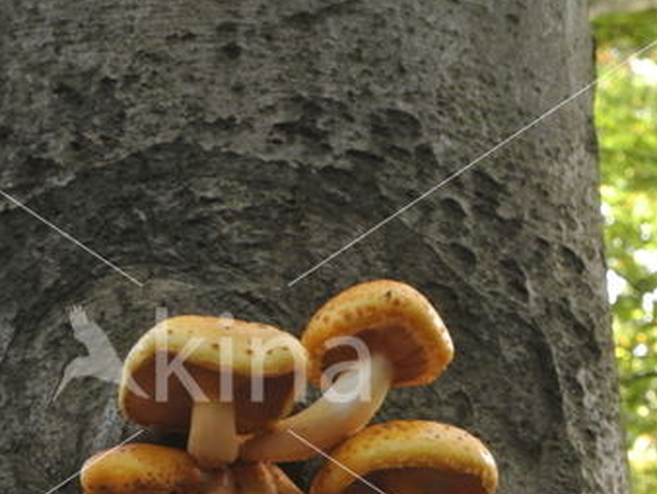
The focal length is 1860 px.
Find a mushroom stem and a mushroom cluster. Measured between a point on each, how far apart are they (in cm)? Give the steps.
Mushroom stem: pixel (327, 415), depth ≈ 89.1 cm
Mushroom cluster: pixel (265, 432), depth ≈ 89.1 cm
Offset across the image ≈ 3.1 cm
Depth offset = 89.1 − 89.1 = 0.0 cm
Total distance = √(offset across the image² + depth offset²) = √(3.1² + 0.0²) = 3.1 cm
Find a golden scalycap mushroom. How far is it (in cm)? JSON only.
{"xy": [360, 364], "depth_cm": 89.6}
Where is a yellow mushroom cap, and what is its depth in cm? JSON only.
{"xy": [207, 370], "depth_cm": 84.4}
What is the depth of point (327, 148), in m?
0.977
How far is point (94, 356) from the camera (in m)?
0.929
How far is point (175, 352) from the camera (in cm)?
83.8
